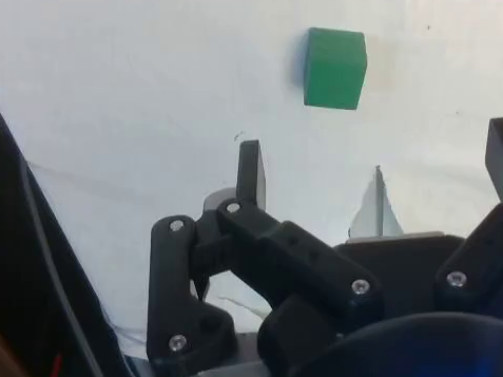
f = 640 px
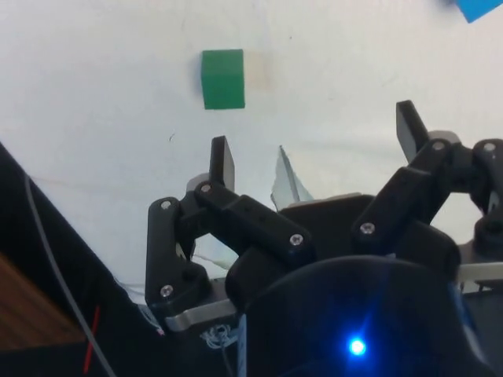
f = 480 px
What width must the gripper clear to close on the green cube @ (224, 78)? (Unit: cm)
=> 4.9 centimetres
